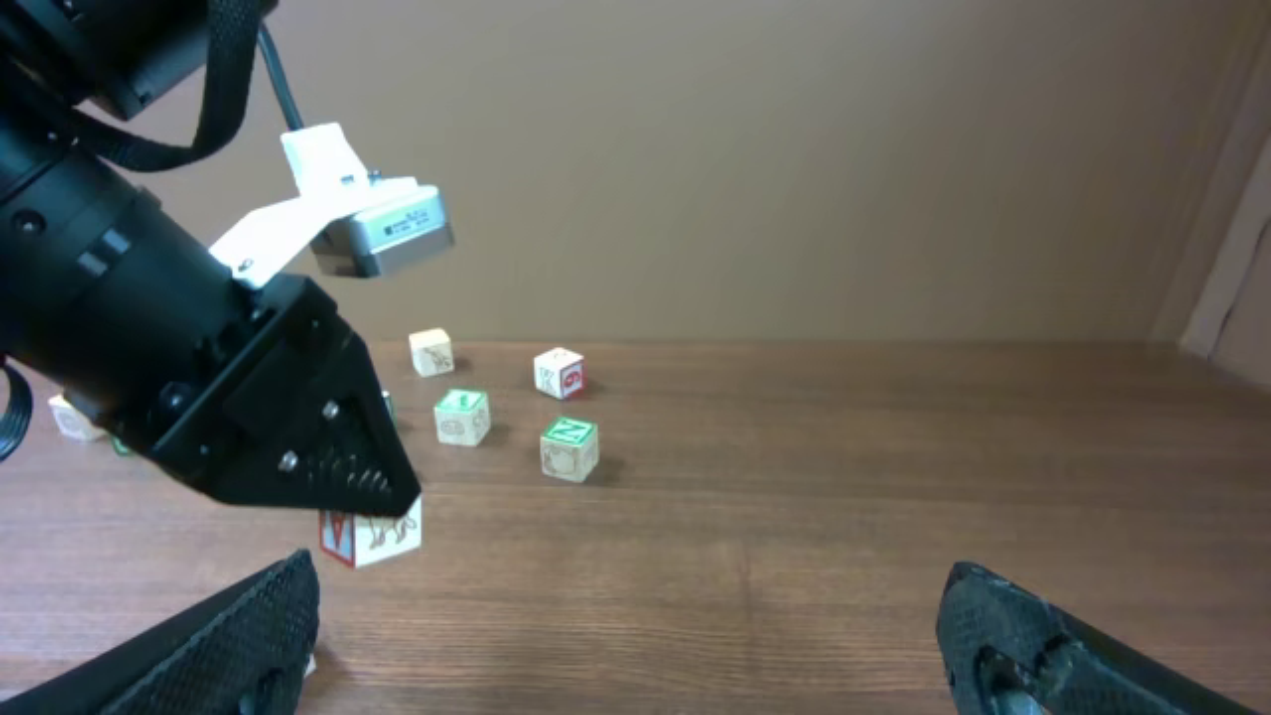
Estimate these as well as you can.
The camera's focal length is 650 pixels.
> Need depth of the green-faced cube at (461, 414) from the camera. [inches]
around 18.0 inches
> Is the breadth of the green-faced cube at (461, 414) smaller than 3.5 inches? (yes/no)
yes
